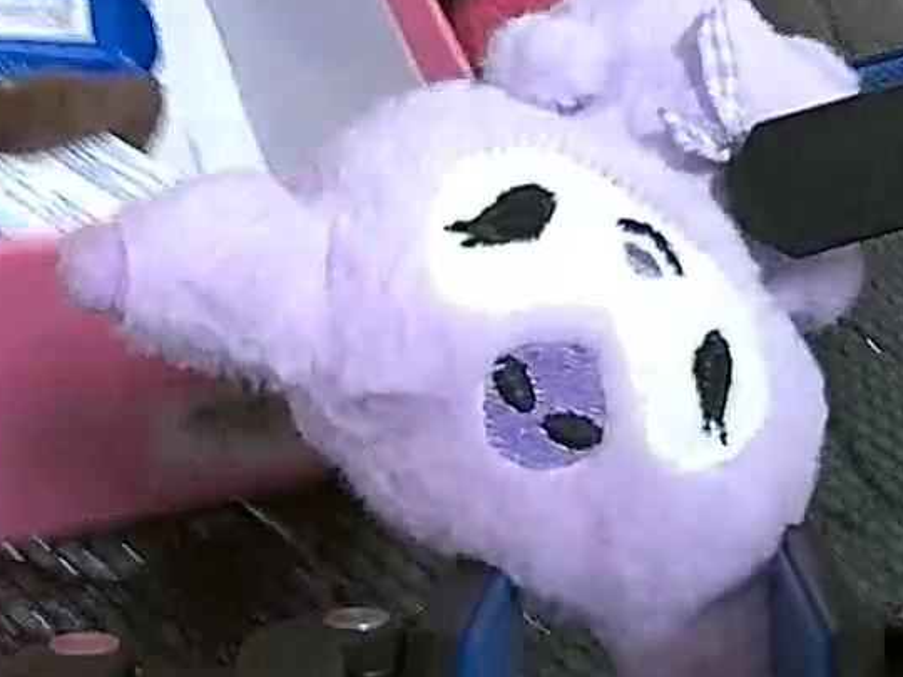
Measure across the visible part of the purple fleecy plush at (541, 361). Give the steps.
True span ≈ 5.7 cm
Endpoints: (403, 533), (697, 171)
Apparent span = √((697 - 403)² + (533 - 171)²) = 466 px
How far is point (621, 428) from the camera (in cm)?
13.4
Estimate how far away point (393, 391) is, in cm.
13.7
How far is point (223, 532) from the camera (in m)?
0.28
